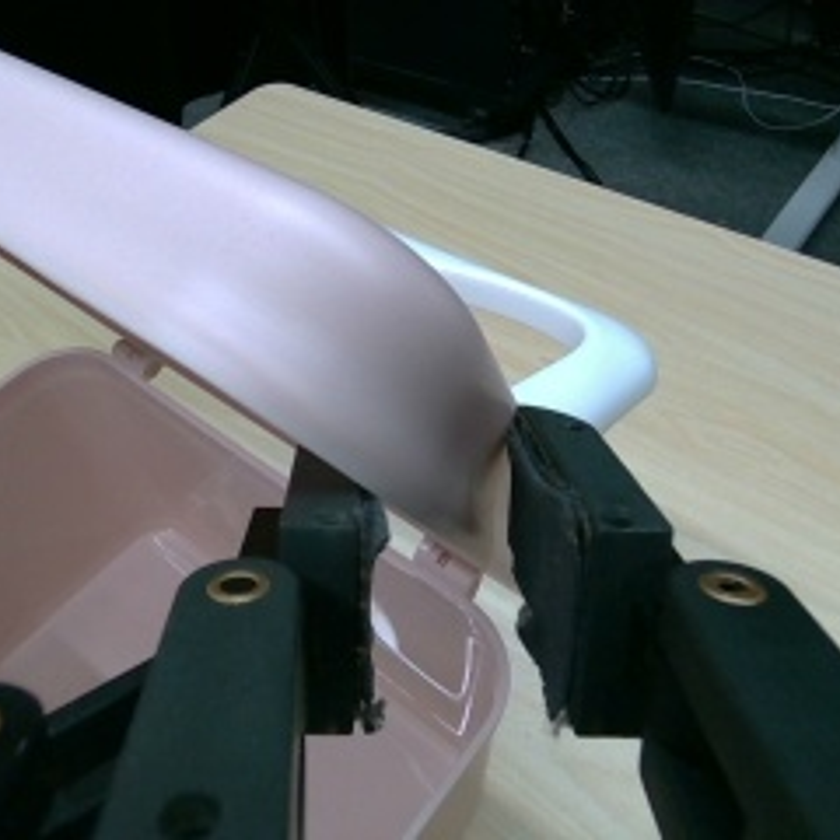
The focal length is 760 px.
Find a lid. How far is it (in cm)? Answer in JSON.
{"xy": [267, 288], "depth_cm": 7.8}
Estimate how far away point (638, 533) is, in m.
0.072
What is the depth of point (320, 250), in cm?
7.8
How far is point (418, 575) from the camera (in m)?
0.237
